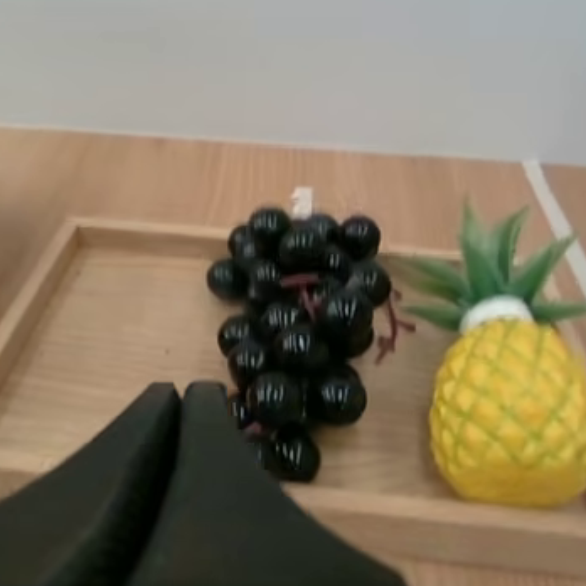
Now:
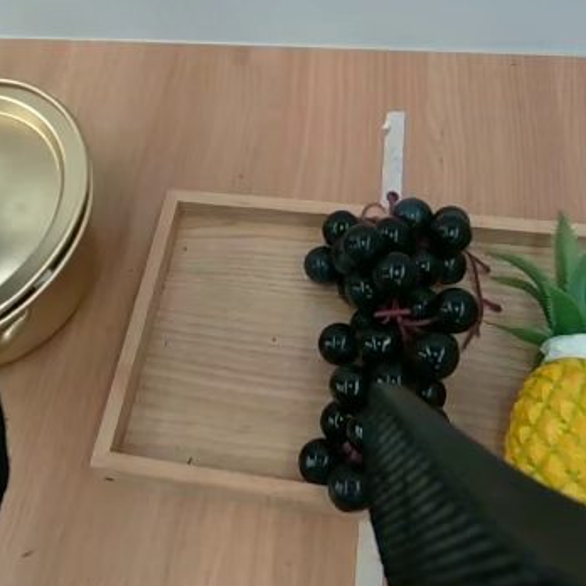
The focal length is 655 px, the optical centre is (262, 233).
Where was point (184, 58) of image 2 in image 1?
[101, 143]
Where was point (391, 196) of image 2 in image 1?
hidden
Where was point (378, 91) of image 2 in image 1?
[287, 174]
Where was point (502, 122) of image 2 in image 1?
[405, 198]
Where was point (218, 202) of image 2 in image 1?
[119, 228]
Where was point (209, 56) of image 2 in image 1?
[126, 143]
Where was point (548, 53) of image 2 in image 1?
[442, 155]
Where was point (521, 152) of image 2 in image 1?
[424, 219]
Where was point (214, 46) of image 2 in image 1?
[132, 137]
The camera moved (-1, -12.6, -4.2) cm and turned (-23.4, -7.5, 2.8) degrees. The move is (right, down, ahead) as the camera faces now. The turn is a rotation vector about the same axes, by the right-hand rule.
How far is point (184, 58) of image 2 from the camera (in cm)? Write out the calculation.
Match in image 1: (101, 143)
Lens distortion: small
Without the rotation = (101, 143) rotated by (23.4, 7.5, -2.8) degrees = (161, -150)
Parallax in y = -150 − 58 = -208 px
Pixels from centre = -150 − 233 = -383 px
Depth = (focal length × move down − pixels from centre × move ahead) / parallax = (655 × (-12.6) − (-383) × (-4.2)) / (-208) = (-8253 − 1608.6) / (-208) = -9861.6 / (-208) = 47.4 cm
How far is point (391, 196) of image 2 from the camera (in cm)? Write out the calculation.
Match in image 1: hidden, so can't triangulate
Depth ≈ 36.8 cm
